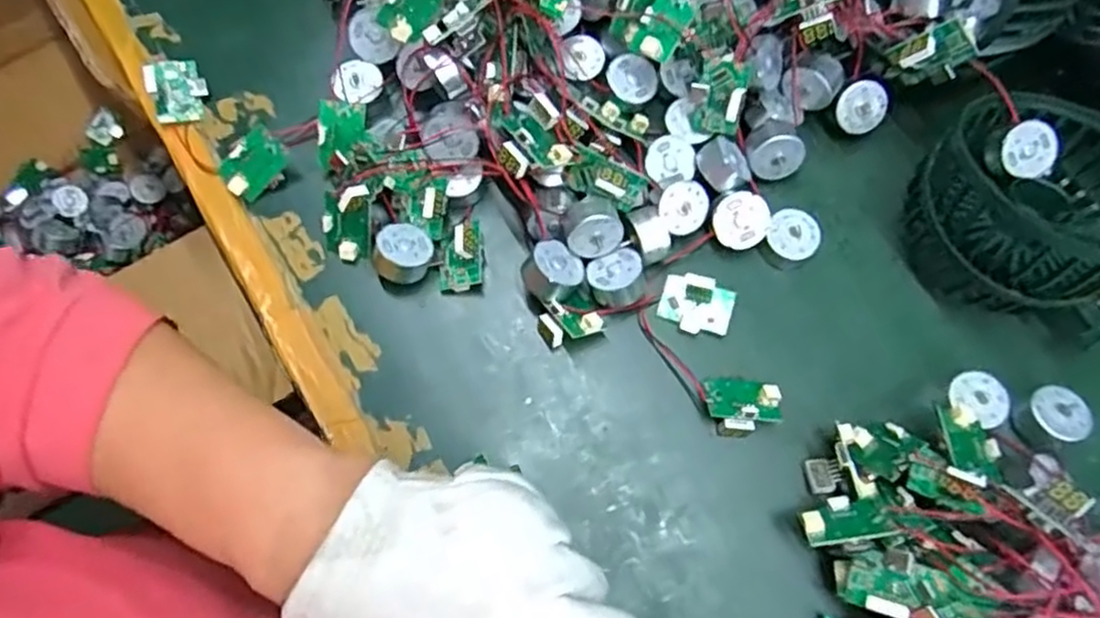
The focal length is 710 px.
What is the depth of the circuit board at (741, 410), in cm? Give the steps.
Opposite edges: (704, 399), (782, 399)
Physical span ~ 3.2 cm
Span in the image = 782 - 704 = 78 px
Distance from the camera = focal length * physical span / span in the image = 710 * 3.2 / 78 = 29.1 cm
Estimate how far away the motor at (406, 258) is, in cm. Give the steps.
Opposite edges: (403, 223), (403, 285)
Physical span ~ 2.7 cm
Span in the image = 285 - 223 = 62 px
Distance from the camera = focal length * physical span / span in the image = 710 * 2.7 / 62 = 30.9 cm
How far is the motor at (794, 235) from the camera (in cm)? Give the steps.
Opposite edges: (766, 235), (822, 235)
Physical span ~ 2.4 cm
Span in the image = 822 - 766 = 56 px
Distance from the camera = focal length * physical span / span in the image = 710 * 2.4 / 56 = 30.4 cm
